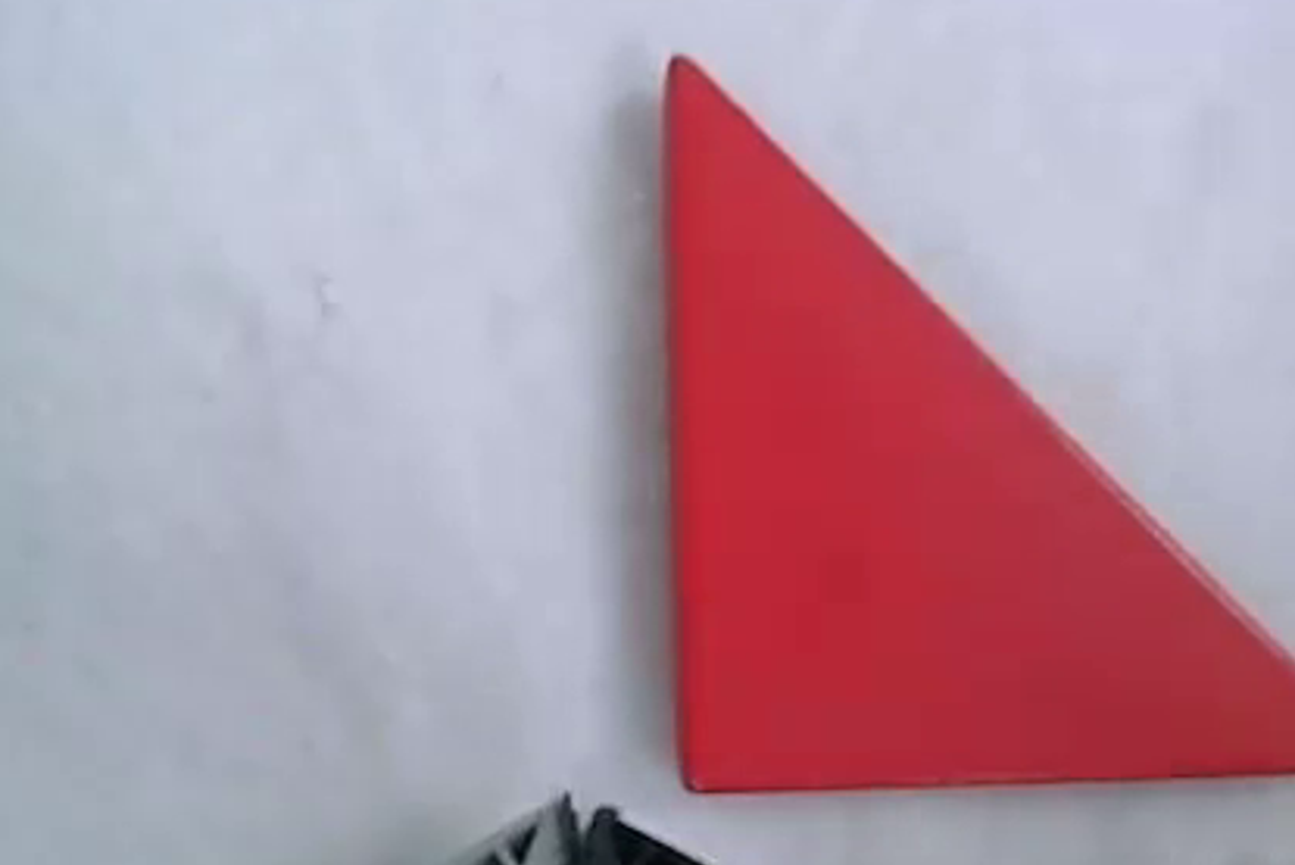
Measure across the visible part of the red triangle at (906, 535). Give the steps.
Physical span ≈ 4.5 cm
Endpoints: (683, 760), (1035, 406)
Apparent span = sqrt((1035 - 683)^2 + (760 - 406)^2) = 499 px
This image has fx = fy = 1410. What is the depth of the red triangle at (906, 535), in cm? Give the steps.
Distance = focal length * physical span / apparent span = 1410 * 4.5 / 499 = 12.7 cm
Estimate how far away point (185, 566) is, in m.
0.129
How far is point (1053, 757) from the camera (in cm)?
12.8
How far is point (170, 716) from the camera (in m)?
0.128
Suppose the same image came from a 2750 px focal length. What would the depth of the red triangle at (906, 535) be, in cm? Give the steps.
Distance = focal length * physical span / apparent span = 2750 * 4.5 / 499 = 24.8 cm
